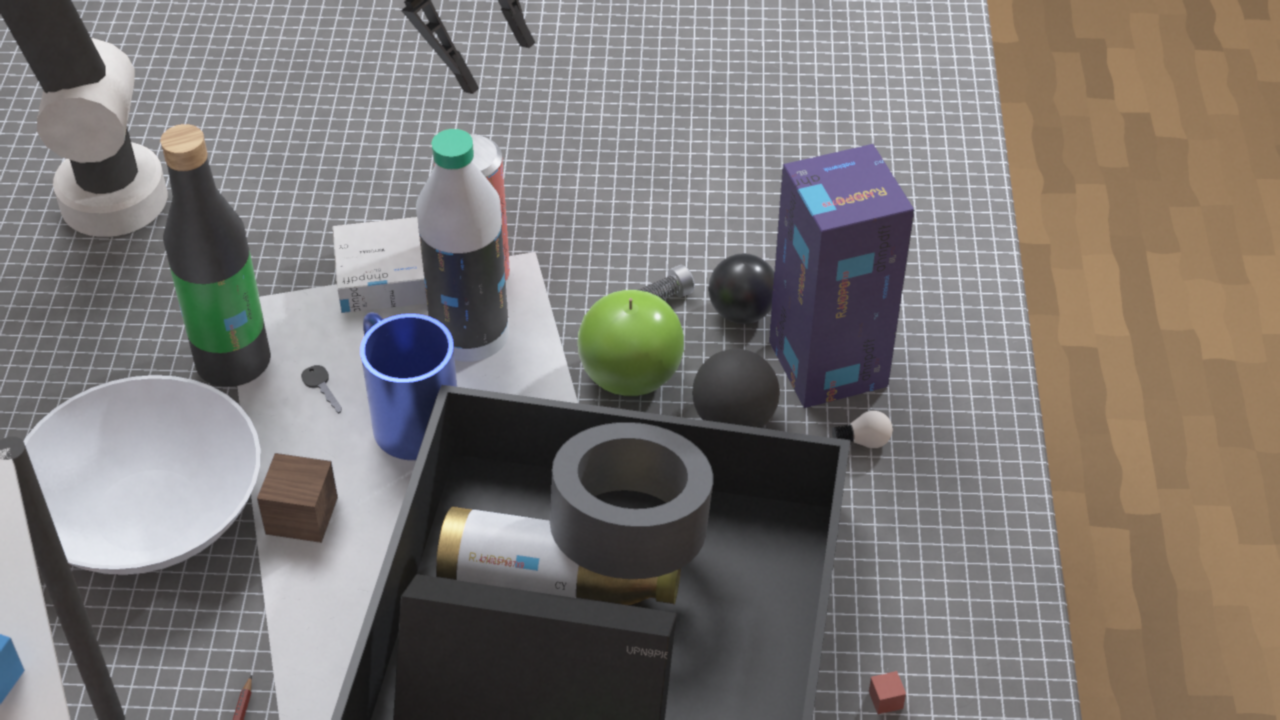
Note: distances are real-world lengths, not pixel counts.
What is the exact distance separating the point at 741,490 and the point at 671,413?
0.098 meters

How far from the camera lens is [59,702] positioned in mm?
972

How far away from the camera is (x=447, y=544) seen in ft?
4.344

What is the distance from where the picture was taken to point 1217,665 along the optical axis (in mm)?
2328

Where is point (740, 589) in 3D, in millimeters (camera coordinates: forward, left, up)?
(1367, -72, -164)

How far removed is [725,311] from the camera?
59.87 inches

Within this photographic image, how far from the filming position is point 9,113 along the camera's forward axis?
5.646ft

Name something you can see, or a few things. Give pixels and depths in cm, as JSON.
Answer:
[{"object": "box", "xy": [839, 273], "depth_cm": 138.4}, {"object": "bulb", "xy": [866, 430], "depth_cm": 144.3}]

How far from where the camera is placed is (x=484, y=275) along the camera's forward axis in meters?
1.454

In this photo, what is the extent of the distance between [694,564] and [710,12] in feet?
2.135

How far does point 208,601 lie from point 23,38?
46.7 centimetres

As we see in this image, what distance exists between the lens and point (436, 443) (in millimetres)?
1383

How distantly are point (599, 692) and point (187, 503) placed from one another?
0.377 meters

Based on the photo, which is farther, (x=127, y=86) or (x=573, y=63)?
(x=573, y=63)

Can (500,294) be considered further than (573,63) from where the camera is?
No

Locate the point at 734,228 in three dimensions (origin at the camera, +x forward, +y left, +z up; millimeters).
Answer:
(1623, -80, 112)

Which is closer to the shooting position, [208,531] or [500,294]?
[208,531]

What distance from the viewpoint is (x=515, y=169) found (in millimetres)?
1672
